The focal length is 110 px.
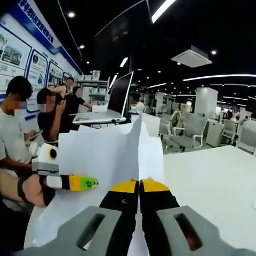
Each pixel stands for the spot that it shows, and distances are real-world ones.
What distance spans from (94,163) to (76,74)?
4817 millimetres

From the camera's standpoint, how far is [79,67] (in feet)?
13.05

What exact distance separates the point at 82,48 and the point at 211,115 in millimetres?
6298

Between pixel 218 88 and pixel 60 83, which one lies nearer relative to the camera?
pixel 60 83

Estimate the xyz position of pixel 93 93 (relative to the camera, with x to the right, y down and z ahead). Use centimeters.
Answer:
(-149.4, -146.5, 442.3)

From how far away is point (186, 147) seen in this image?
1.68 m

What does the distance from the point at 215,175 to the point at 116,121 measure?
517mm

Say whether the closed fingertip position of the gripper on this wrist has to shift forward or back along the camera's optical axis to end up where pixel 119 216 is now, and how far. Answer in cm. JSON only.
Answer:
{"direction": "back", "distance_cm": 7.4}

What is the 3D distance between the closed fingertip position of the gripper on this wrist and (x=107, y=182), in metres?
0.08

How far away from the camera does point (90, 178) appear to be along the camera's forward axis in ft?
0.56

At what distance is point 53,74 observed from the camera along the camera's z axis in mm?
2039

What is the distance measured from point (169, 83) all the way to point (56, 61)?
466.1 cm

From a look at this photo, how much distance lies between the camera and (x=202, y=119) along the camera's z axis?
1923 mm

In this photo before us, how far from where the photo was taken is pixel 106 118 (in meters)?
0.57

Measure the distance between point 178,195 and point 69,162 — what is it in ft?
0.94

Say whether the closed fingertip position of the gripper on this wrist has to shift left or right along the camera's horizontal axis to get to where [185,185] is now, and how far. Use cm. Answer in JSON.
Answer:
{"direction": "right", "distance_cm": 15.7}

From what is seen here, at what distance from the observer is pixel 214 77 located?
3.04 m

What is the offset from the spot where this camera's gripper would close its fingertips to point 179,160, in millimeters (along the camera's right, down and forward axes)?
(205, 92, 325)

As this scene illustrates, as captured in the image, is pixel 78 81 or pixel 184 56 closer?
pixel 184 56

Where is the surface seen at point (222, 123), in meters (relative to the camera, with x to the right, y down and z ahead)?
(2.988, -0.175, 2.626)

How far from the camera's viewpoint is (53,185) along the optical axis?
0.15 metres

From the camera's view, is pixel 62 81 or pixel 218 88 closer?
pixel 62 81

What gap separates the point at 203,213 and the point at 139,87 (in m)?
5.33

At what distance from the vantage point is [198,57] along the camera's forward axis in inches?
83.74

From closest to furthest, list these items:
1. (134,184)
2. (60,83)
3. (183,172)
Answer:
1. (134,184)
2. (183,172)
3. (60,83)

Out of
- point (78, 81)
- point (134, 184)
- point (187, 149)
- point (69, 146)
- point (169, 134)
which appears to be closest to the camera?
point (134, 184)

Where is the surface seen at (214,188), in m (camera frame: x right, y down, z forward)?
(0.278, 0.201, 0.244)
